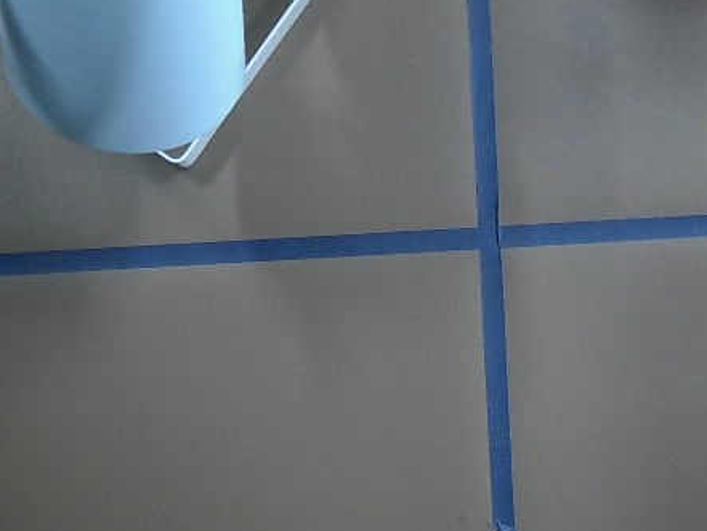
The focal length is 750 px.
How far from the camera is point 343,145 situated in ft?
1.090

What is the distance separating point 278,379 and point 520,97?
164mm

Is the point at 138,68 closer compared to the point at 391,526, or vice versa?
the point at 138,68

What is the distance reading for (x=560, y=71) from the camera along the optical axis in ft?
1.089

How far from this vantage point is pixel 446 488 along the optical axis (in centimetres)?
32.9

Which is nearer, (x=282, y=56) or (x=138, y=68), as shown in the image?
(x=138, y=68)

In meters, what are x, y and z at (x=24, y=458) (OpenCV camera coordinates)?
(-0.145, 0.085, 0.331)

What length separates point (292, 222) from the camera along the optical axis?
0.332 m

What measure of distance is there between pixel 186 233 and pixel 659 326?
0.215m

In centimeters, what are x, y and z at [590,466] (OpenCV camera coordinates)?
(10.7, 9.1, 32.9)

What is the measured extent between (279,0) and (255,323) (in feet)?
0.460

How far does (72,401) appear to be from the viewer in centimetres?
33.1

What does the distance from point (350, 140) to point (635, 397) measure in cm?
17.2

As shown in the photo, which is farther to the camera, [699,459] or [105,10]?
[699,459]

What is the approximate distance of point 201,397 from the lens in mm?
331

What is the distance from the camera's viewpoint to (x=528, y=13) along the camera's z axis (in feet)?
1.090

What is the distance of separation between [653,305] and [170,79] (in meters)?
0.227

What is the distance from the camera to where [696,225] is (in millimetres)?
330

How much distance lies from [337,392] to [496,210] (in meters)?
0.107

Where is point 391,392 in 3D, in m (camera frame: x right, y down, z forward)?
(0.017, 0.057, 0.330)

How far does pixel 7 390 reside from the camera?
0.332 meters
